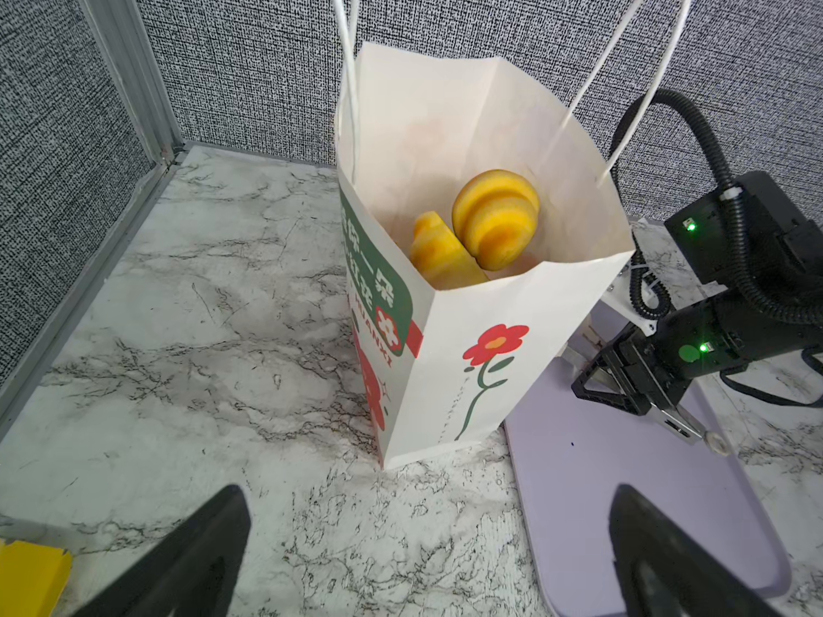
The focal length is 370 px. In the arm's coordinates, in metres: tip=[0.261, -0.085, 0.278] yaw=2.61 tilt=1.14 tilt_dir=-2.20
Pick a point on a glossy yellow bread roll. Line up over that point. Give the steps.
Glossy yellow bread roll: pixel (499, 205)
Going straight down, the gripper lands at: (355, 569)
Error right in the image ~ 0.060 m
Error up in the image ~ 0.171 m
Image right, in the arm's axes = (cos(yaw), sin(yaw)) = (cos(2.61), sin(2.61)) = (-0.862, 0.507)
Image up, in the arm's axes = (-sin(yaw), cos(yaw)) = (-0.507, -0.862)
Move = error right * image right + error up * image up = 0.060 * (-0.862, 0.507) + 0.171 * (-0.507, -0.862) = (-0.138, -0.117) m
Target = tip + move = (0.261, -0.085) + (-0.138, -0.117) = (0.123, -0.202) m
Distance to move = sqrt((-0.138)**2 + (-0.117)**2) = 0.181 m
Already lined up (within 0.02 m)? 0.181 >= 0.02, so no
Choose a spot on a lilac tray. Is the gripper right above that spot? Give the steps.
Lilac tray: pixel (583, 448)
Going straight down, the gripper lands at: (355, 569)
Error right in the image ~ 0.228 m
Error up in the image ~ 0.100 m
Image right, in the arm's axes = (cos(yaw), sin(yaw)) = (cos(2.61), sin(2.61)) = (-0.862, 0.507)
Image up, in the arm's axes = (-sin(yaw), cos(yaw)) = (-0.507, -0.862)
Move = error right * image right + error up * image up = 0.228 * (-0.862, 0.507) + 0.100 * (-0.507, -0.862) = (-0.247, 0.029) m
Target = tip + move = (0.261, -0.085) + (-0.247, 0.029) = (0.014, -0.056) m
Distance to move = sqrt((-0.247)**2 + 0.029**2) = 0.249 m
Lined up (within 0.02 m)? 0.249 >= 0.02, so no
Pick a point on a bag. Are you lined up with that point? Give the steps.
Bag: pixel (436, 120)
Going straight down, the gripper lands at: (355, 569)
Error right in the image ~ 0.024 m
Error up in the image ~ 0.274 m
Image right, in the arm's axes = (cos(yaw), sin(yaw)) = (cos(2.61), sin(2.61)) = (-0.862, 0.507)
Image up, in the arm's axes = (-sin(yaw), cos(yaw)) = (-0.507, -0.862)
Move = error right * image right + error up * image up = 0.024 * (-0.862, 0.507) + 0.274 * (-0.507, -0.862) = (-0.160, -0.224) m
Target = tip + move = (0.261, -0.085) + (-0.160, -0.224) = (0.101, -0.309) m
Distance to move = sqrt((-0.160)**2 + (-0.224)**2) = 0.275 m
Lined up (within 0.02 m)? 0.275 >= 0.02, so no
